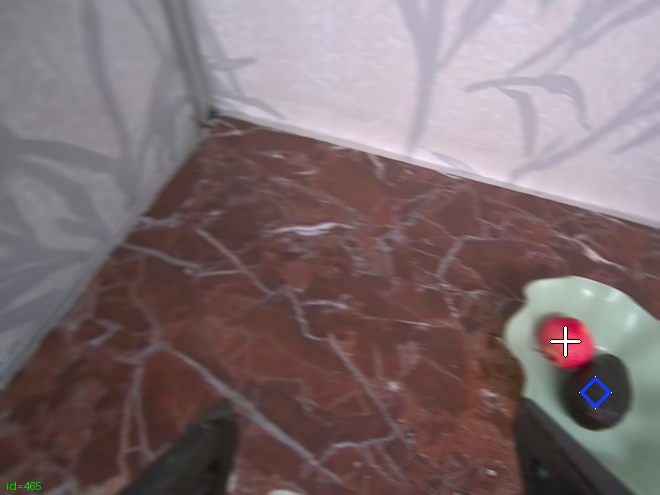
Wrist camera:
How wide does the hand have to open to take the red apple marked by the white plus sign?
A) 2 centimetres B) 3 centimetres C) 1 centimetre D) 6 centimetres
D

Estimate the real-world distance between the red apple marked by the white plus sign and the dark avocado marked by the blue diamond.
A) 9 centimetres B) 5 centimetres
B

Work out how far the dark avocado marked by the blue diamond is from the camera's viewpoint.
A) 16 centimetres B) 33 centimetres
B

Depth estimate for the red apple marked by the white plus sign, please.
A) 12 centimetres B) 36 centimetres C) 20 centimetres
B

